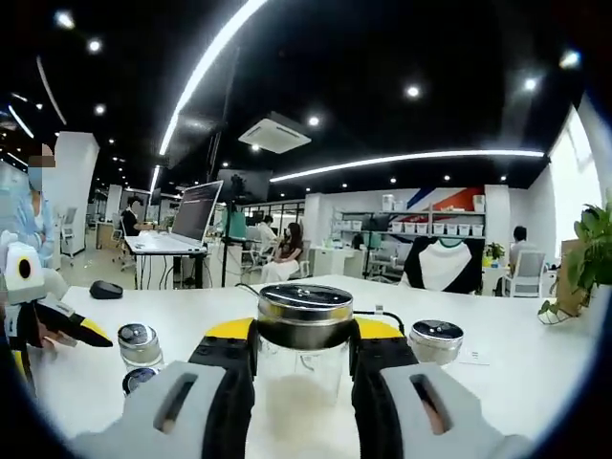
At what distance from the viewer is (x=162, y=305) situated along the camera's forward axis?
31.0cm

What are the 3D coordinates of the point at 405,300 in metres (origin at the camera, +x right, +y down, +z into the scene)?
(0.250, 0.174, 0.435)

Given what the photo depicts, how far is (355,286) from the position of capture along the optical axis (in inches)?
22.68

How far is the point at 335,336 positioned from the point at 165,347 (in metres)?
0.247

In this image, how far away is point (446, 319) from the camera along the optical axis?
0.972 feet

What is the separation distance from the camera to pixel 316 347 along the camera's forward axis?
85mm

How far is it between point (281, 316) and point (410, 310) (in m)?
0.395

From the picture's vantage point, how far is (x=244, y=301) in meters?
0.411

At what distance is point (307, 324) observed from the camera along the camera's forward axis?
0.085m

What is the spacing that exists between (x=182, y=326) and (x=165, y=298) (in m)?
0.140

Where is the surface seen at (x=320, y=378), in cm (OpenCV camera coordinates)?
(0.8, 7.7, 8.5)

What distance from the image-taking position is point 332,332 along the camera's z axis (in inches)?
3.45

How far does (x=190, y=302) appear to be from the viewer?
14.11 inches

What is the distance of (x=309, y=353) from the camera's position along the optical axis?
8.4cm

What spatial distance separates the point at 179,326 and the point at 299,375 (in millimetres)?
274

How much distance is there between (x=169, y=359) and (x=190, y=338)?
5.9 centimetres

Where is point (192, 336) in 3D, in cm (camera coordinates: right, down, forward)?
(-16.7, 15.7, 23.6)
